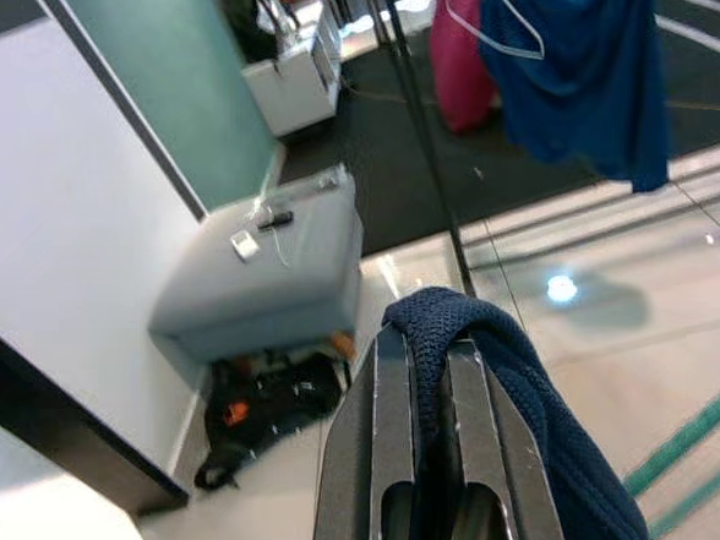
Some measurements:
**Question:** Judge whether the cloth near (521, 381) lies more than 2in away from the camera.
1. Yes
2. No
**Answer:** 1.

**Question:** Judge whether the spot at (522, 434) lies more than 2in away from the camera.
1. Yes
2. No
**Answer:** 1.

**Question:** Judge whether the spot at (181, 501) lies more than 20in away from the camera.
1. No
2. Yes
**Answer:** 2.

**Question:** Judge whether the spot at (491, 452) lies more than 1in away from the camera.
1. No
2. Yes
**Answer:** 2.

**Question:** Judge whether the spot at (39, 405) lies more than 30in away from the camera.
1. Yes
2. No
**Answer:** 1.

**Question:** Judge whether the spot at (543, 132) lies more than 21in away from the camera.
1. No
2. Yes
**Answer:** 2.

